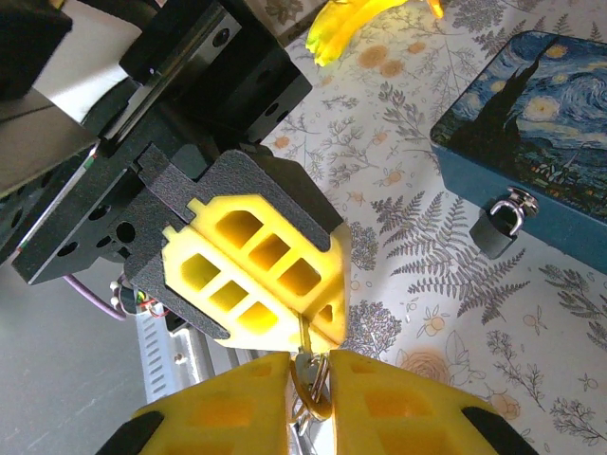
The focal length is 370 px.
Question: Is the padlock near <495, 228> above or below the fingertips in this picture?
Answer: above

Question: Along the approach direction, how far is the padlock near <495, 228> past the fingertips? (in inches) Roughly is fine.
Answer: 8 inches

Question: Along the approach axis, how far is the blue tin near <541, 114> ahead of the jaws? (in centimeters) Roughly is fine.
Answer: 21 centimeters

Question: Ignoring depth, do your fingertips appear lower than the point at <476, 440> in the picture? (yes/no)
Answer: no

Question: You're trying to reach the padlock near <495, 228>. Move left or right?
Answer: right

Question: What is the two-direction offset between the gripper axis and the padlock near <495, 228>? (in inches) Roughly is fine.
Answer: 6 inches to the right / 2 inches down

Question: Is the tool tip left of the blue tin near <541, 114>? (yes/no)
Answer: yes

